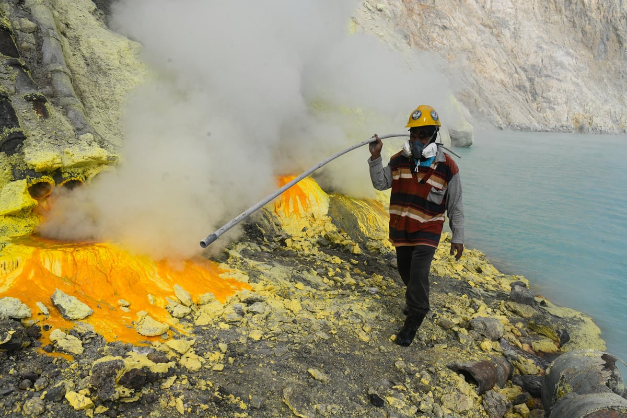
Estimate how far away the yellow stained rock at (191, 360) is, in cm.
223.4
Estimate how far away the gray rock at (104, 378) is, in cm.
188.5
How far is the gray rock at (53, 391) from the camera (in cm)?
182.6
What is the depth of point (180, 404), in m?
1.94
